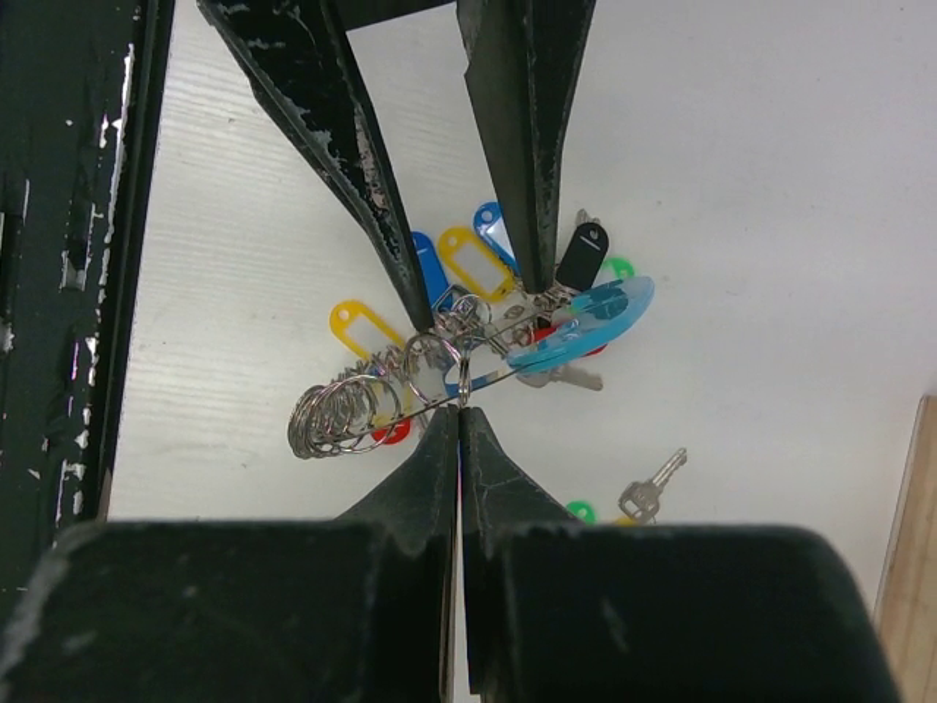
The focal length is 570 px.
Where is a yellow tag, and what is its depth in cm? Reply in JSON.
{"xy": [463, 252], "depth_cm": 31.0}
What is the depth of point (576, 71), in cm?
10.8
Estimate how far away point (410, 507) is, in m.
0.083
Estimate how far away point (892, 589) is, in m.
0.371
